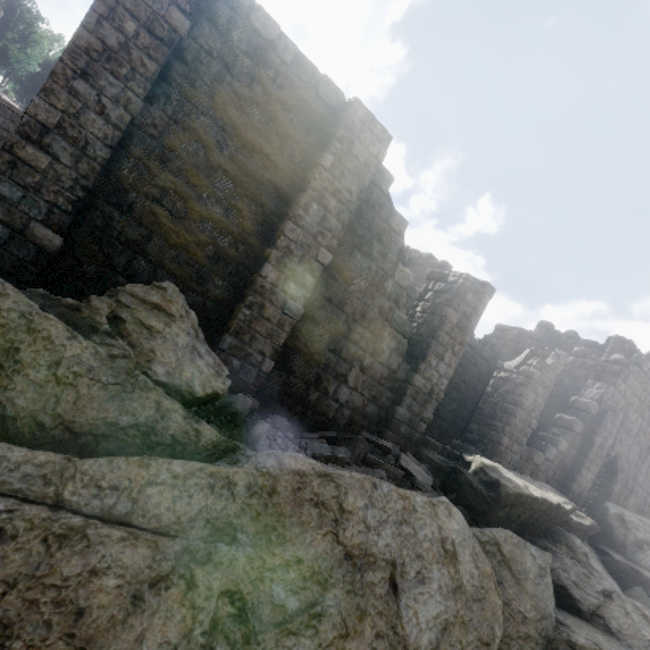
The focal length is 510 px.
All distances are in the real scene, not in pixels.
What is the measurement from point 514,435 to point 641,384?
340 inches

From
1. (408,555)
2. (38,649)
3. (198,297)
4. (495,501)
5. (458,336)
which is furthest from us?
(458,336)

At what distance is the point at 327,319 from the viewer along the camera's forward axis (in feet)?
38.8

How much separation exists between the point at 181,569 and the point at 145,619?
612mm

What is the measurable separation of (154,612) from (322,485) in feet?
8.86

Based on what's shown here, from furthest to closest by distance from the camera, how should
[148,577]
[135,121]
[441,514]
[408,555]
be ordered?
[135,121], [441,514], [408,555], [148,577]

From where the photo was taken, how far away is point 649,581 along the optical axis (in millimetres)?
15601

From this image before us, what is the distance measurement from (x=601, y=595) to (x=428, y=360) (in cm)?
639

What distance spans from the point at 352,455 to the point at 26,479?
6.90 meters

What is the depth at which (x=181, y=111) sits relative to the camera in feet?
30.4

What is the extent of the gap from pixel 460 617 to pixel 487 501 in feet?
12.4

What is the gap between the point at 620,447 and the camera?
850 inches

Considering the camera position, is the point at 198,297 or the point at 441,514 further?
the point at 198,297

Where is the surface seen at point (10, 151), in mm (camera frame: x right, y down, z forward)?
(-4814, -2639, 7565)

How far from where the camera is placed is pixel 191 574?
5520mm

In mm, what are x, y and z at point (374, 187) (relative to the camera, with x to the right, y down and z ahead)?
(1109, -3142, 12018)

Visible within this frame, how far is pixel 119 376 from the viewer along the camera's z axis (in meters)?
6.66

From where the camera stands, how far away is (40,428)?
235 inches

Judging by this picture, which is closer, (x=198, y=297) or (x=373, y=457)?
(x=198, y=297)

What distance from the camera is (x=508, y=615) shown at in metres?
8.75

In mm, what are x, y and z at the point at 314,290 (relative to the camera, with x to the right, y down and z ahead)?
(-268, -748, 11490)

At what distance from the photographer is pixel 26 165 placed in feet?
25.4
